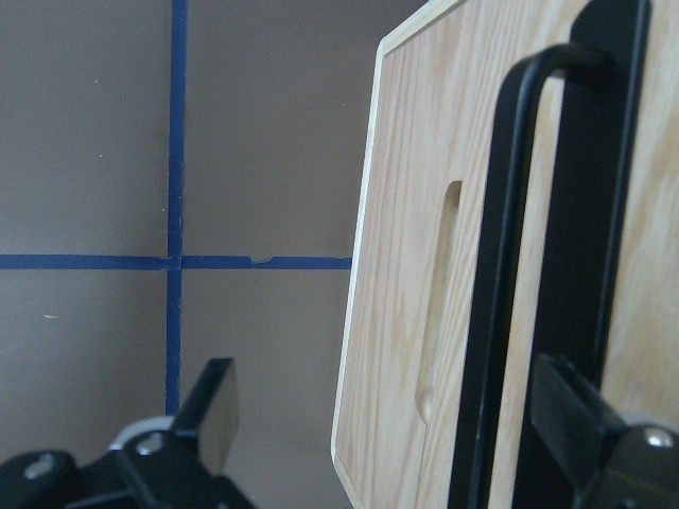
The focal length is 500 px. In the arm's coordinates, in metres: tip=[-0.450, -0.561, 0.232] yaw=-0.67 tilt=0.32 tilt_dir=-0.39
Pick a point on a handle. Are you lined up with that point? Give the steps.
Handle: at (499, 265)
Where the gripper would land: (278, 269)
Gap right in the image: about 0.026 m
Gap up in the image: about 0.036 m
Image right, in the arm's axes = (cos(yaw), sin(yaw)) = (cos(-0.67), sin(-0.67)) = (0.784, -0.621)
Image up, in the arm's axes = (-sin(yaw), cos(yaw)) = (0.621, 0.784)
Move = gap right * image right + gap up * image up = 0.026 * (0.784, -0.621) + 0.036 * (0.621, 0.784) = (0.043, 0.012) m
Target = tip + move = (-0.450, -0.561) + (0.043, 0.012) = (-0.407, -0.549) m
Length of the move = sqrt(0.043^2 + 0.012^2) = 0.045 m
Lined up (within 0.02 m)? 0.045 >= 0.02, so no
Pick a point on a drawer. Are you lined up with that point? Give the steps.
Drawer: at (540, 243)
Where the gripper would land: (278, 269)
Gap right in the image: about 0.058 m
Gap up in the image: about 0.040 m
Image right, in the arm's axes = (cos(yaw), sin(yaw)) = (cos(-0.67), sin(-0.67)) = (0.784, -0.621)
Image up, in the arm's axes = (-sin(yaw), cos(yaw)) = (0.621, 0.784)
Move = gap right * image right + gap up * image up = 0.058 * (0.784, -0.621) + 0.040 * (0.621, 0.784) = (0.070, -0.005) m
Target = tip + move = (-0.450, -0.561) + (0.070, -0.005) = (-0.380, -0.566) m
Length of the move = sqrt(0.070^2 + (-0.005)^2) = 0.070 m
Lined up (within 0.02 m)? 0.070 >= 0.02, so no
